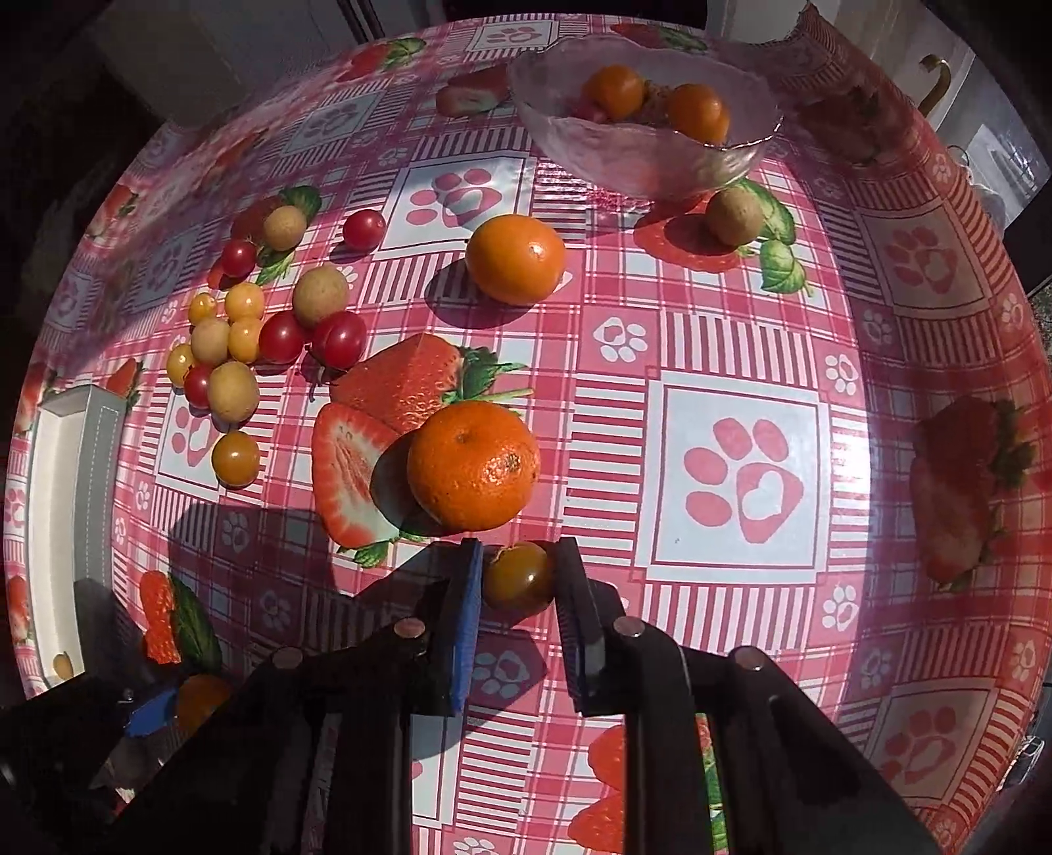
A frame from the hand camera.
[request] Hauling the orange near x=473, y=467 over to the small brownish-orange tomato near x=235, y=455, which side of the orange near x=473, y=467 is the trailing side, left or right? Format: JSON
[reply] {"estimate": "right"}
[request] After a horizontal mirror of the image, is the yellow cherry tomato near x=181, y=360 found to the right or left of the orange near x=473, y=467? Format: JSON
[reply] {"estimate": "right"}
